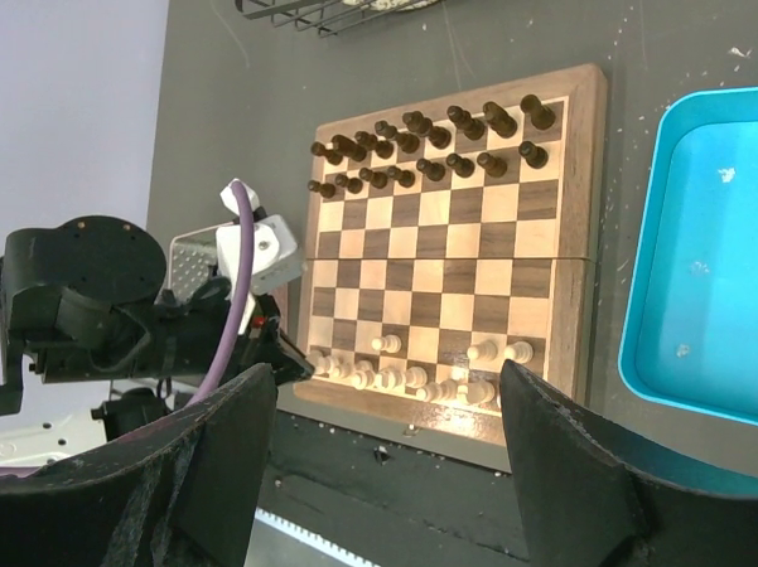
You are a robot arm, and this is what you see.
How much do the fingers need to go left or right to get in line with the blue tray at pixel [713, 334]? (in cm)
Estimate: 20.7 centimeters to the right.
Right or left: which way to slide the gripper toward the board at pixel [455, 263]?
Right!
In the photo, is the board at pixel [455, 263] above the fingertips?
Yes.
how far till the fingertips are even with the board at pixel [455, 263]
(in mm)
Estimated 209 millimeters.
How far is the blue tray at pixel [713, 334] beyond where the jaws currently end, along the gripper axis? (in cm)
Looks like 10.9 centimeters.
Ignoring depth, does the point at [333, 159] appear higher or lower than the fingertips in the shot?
The point at [333, 159] is higher in the shot.
